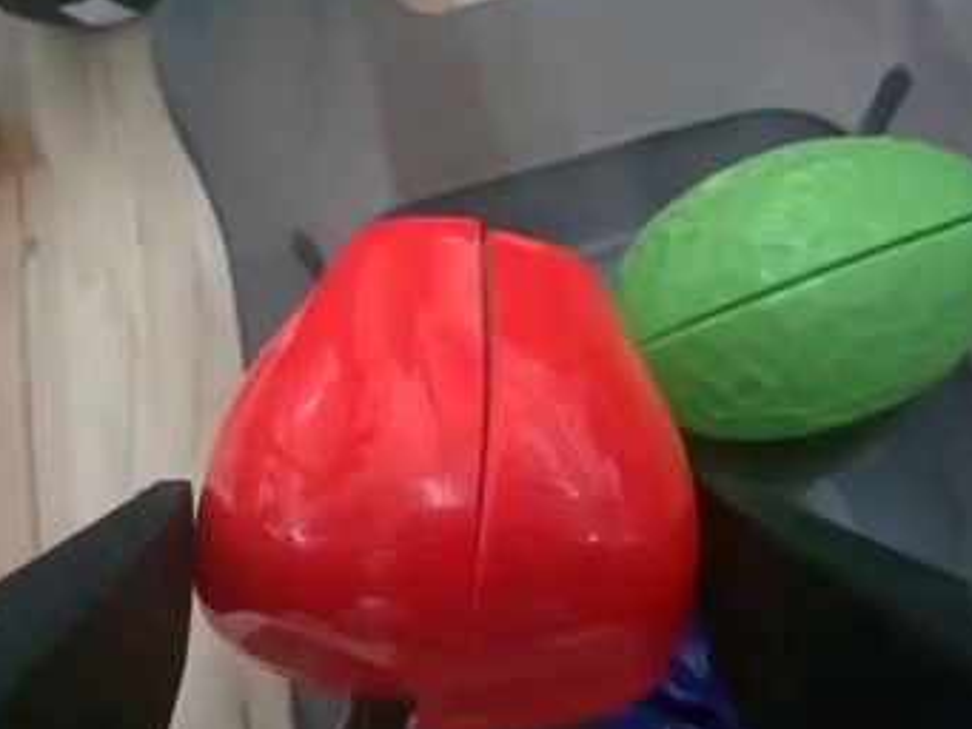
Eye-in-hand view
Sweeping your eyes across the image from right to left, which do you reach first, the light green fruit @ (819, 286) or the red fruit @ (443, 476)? the light green fruit
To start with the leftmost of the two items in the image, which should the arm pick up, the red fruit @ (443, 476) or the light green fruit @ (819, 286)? the red fruit
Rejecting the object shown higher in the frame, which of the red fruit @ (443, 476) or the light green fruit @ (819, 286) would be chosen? the red fruit
